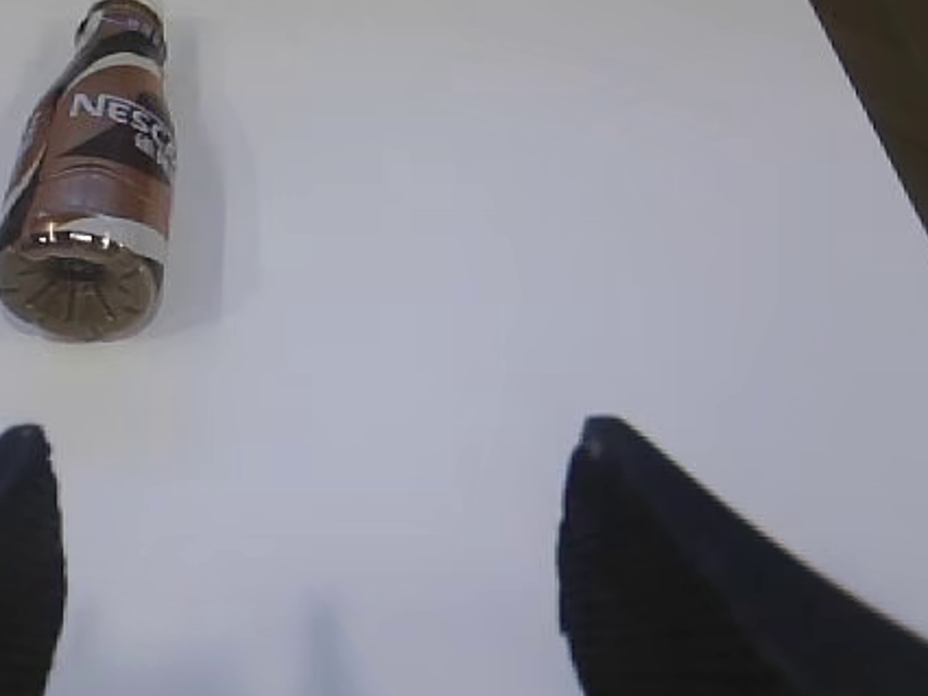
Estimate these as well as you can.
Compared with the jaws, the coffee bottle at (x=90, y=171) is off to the left.
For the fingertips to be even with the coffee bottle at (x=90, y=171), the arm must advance 24 centimeters.
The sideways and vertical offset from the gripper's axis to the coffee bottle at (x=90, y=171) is 7 centimeters left and 6 centimeters down.
